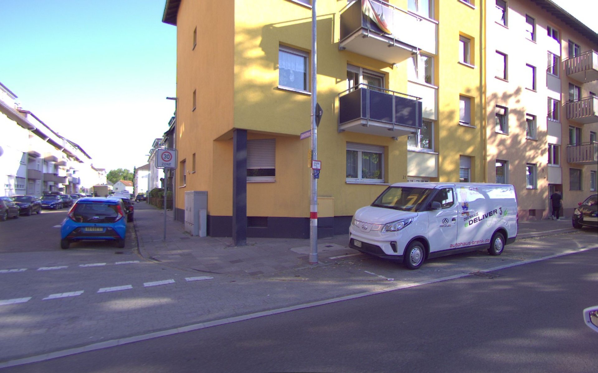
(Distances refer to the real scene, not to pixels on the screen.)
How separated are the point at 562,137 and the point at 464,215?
19.1 m

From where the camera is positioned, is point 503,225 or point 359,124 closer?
point 503,225

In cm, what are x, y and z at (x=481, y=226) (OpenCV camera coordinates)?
(471, 95, 800)

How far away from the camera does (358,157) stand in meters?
11.6

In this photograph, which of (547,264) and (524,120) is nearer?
(547,264)

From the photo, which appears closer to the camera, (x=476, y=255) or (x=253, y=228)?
(x=476, y=255)

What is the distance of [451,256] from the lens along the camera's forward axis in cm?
799

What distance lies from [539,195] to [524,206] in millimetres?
1962

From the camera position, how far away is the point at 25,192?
35520 millimetres

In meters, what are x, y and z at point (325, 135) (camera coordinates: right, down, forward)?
(0.84, -1.74, 10.54)

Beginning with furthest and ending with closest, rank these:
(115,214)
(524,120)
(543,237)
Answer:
1. (524,120)
2. (543,237)
3. (115,214)

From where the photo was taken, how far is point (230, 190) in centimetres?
1086

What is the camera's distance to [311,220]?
7.03m

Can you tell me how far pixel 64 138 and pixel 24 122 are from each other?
28.1m

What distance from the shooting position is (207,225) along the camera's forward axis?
11.2 metres

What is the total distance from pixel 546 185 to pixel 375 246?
20.0 m

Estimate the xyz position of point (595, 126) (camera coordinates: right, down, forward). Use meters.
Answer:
(22.45, -4.58, 23.42)

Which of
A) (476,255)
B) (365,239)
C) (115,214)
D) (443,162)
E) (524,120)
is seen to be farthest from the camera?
(524,120)

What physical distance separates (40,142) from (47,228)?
126 ft

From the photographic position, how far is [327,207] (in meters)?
10.3

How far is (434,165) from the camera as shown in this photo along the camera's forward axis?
13.6m

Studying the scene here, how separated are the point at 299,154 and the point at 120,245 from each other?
247 inches

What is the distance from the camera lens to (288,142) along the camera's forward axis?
1027 cm
